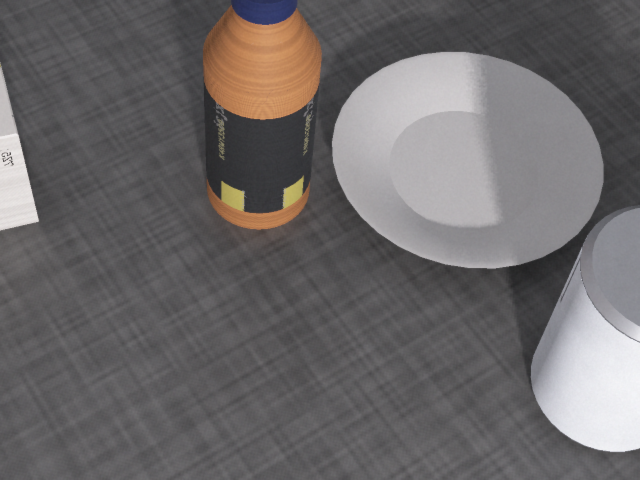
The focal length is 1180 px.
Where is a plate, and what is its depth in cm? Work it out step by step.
Location: (467, 160)
Opposite edges: (333, 160), (602, 160)
Apparent size = 602 - 333 = 269 px
Actual size ≈ 14.9 cm
Distance from the camera = focal length × actual size / apparent size = 1180 × 14.9 / 269 = 65.4 cm
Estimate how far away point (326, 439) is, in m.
0.569
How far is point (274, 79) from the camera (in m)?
0.541
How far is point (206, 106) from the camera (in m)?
0.578
